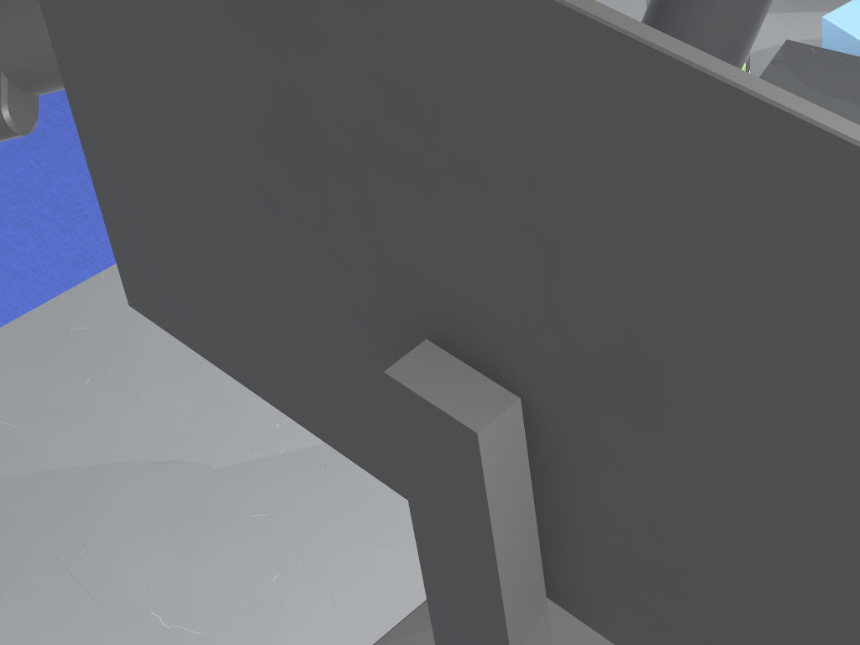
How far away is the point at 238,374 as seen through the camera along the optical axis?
42.75 inches

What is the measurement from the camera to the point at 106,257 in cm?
256.9

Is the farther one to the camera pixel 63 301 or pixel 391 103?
pixel 63 301

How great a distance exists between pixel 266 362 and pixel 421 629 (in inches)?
7.26

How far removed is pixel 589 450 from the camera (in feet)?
2.835

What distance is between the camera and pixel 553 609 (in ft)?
3.746

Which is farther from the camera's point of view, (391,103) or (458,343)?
(458,343)

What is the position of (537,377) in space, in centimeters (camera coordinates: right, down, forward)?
(4.3, 2.2, 86.1)

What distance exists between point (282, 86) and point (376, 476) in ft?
0.752

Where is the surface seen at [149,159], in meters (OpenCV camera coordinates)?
(-0.132, -0.076, 1.020)

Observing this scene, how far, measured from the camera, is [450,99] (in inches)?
31.18

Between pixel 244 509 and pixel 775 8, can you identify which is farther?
pixel 775 8

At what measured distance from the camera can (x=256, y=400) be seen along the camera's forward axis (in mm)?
1295

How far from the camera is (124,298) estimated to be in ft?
4.513

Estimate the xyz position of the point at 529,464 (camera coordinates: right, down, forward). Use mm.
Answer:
(42, 59, 909)

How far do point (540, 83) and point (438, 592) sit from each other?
319 mm

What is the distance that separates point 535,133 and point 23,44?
1.608 feet

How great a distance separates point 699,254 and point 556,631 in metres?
0.441

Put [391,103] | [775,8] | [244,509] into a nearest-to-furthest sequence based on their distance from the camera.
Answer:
[391,103] < [244,509] < [775,8]

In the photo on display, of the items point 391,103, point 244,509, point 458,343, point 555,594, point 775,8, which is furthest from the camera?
point 775,8

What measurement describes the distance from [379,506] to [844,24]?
466 mm

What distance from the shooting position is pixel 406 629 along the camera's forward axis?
3.753 feet

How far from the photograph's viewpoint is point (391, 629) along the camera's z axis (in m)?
1.146
